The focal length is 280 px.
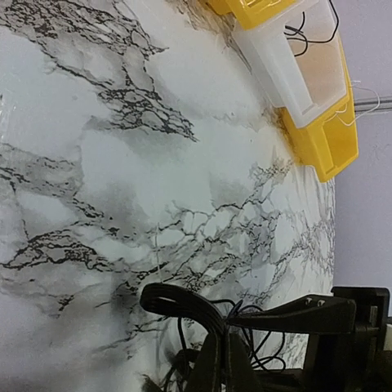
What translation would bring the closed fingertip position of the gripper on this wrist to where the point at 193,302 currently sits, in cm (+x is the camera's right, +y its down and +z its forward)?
(-1.1, -1.5, 0.7)

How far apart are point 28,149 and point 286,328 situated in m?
0.161

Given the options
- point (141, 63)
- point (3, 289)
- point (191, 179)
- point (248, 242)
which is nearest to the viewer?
point (3, 289)

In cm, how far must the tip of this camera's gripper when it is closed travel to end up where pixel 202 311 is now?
1.5

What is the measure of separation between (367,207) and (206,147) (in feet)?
1.993

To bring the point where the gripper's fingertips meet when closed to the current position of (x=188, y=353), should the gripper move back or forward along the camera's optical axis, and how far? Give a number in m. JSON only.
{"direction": "forward", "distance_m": 0.051}

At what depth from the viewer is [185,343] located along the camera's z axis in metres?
0.144

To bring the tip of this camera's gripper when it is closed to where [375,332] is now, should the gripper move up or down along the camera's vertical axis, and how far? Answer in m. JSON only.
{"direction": "down", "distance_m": 0.030}

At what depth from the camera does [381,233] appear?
0.568 meters

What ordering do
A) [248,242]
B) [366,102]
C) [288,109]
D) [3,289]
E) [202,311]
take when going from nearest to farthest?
1. [3,289]
2. [202,311]
3. [248,242]
4. [288,109]
5. [366,102]

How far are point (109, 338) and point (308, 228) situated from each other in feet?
1.095

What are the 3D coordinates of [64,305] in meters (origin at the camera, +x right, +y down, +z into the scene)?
(-0.050, 0.041, 0.090)

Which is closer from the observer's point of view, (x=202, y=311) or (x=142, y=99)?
(x=202, y=311)

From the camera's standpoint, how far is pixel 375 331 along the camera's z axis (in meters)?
0.131

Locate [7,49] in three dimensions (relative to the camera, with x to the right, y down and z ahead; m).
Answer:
(-0.068, -0.052, 0.073)

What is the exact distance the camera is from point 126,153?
4.73 inches

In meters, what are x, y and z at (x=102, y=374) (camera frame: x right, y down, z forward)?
(-0.042, 0.076, 0.098)

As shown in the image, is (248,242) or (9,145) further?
(248,242)

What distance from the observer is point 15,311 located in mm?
75

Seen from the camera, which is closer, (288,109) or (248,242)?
(248,242)

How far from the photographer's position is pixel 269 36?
0.179m

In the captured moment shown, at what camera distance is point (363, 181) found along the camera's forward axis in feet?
2.041

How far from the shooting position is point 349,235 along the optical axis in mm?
617

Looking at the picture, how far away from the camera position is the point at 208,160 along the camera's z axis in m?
0.172

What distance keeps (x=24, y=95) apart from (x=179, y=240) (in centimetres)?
10.2

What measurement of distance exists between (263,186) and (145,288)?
15.7 centimetres

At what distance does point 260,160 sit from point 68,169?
0.176m
